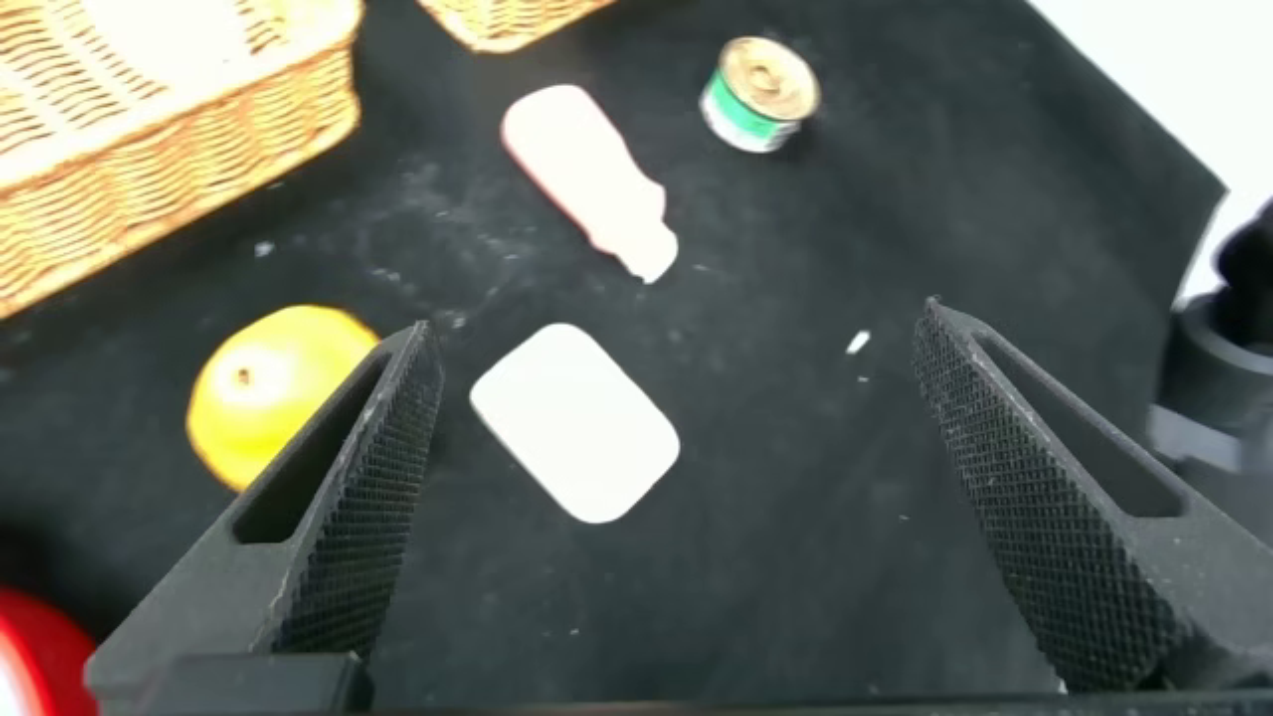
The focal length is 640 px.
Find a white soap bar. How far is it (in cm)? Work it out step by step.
Pixel: (585, 430)
Edges: (511, 352), (643, 493)
Size in pixels = √((643 − 511)² + (493 − 352)²) = 193 px
True size ≈ 8.8 cm
Depth = focal length × true size ÷ size in pixels = 640 × 8.8 ÷ 193 = 29.2 cm
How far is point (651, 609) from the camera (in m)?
0.283
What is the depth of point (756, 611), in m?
0.298
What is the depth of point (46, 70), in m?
0.278
